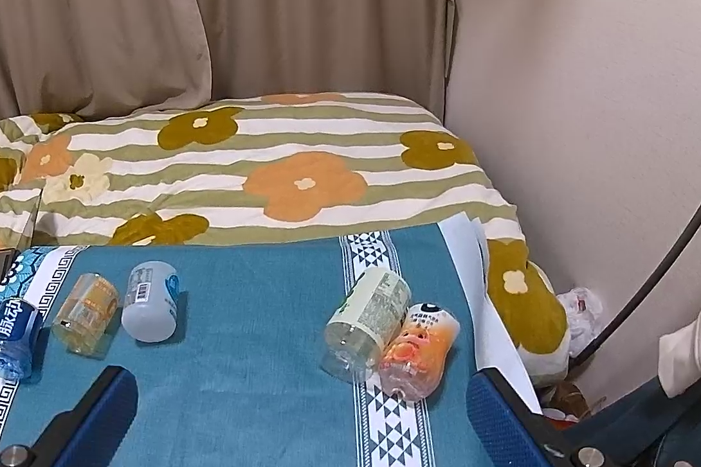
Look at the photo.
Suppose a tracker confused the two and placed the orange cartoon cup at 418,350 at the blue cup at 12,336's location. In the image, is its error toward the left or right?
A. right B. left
B. left
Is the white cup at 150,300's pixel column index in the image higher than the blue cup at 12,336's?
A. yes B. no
A. yes
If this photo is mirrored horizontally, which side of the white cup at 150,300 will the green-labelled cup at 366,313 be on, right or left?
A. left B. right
A. left
